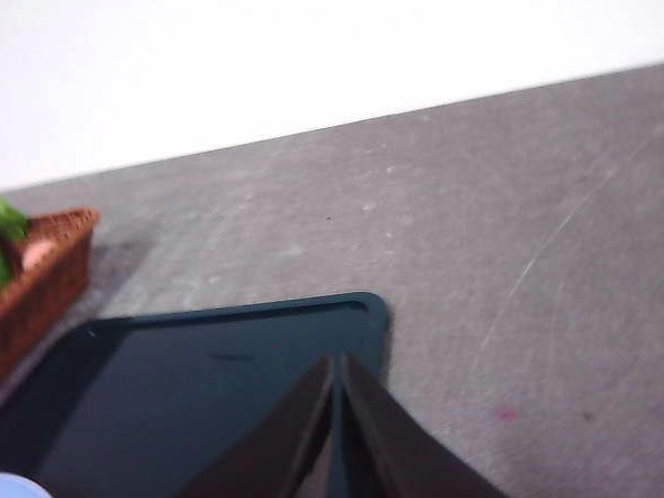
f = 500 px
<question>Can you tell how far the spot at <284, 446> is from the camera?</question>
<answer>8 cm or so.</answer>
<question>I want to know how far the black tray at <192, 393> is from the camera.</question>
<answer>Depth: 32 cm.</answer>
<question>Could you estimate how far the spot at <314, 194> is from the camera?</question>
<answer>About 54 cm.</answer>
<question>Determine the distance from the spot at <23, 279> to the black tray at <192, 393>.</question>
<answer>It's about 17 cm.</answer>
